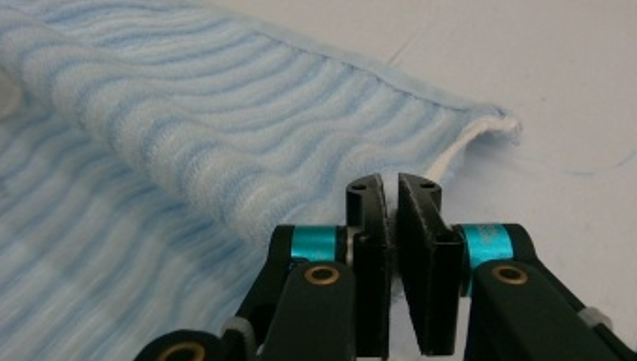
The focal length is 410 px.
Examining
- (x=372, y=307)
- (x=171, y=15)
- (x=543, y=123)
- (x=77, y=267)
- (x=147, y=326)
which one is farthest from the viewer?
(x=171, y=15)

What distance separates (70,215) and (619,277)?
0.236 meters

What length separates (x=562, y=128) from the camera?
194 millimetres

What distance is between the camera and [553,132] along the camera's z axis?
19.4 cm

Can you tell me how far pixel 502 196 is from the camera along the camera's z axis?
0.176 m

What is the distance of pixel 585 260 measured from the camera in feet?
0.506

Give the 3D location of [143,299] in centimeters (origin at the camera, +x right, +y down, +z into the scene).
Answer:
(-7.0, 4.8, 16.6)

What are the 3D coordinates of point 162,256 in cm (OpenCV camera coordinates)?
(-6.5, 3.2, 17.5)

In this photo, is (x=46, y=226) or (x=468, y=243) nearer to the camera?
(x=468, y=243)

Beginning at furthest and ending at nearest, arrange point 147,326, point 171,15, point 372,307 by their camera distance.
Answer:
point 171,15 > point 147,326 > point 372,307

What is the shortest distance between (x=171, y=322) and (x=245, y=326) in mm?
107

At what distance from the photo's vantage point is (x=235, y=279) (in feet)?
0.540

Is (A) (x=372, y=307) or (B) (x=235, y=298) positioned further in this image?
(B) (x=235, y=298)

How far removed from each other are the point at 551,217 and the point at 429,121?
0.236 feet

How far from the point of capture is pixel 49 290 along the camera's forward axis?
173mm

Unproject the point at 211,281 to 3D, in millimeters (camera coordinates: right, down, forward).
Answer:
(-43, 41, 166)

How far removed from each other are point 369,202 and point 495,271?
0.033m

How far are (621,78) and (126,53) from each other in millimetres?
278

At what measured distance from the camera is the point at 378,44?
25.0cm

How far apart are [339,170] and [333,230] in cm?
9.6

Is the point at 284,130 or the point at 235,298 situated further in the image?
the point at 284,130

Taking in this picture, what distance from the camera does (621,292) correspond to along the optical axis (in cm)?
14.5

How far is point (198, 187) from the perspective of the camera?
16.1 centimetres
